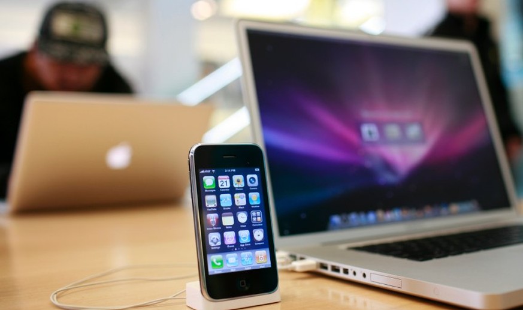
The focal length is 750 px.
Operator: Can you tell how far the silver laptop at (102, 150) is from the camera, in centimeters? Return JSON.
Robot: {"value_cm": 120.0}
Operator: What's the camera's distance to point (339, 53), in centimeters? Return JSON.
Robot: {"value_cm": 92.7}
Operator: Distance of the white charging cord at (84, 282) from the lens, in centimeters? Return JSON.
Robot: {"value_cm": 72.3}
Operator: the depth at the laptop screen, in centimeters? Return JSON.
Robot: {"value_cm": 90.7}
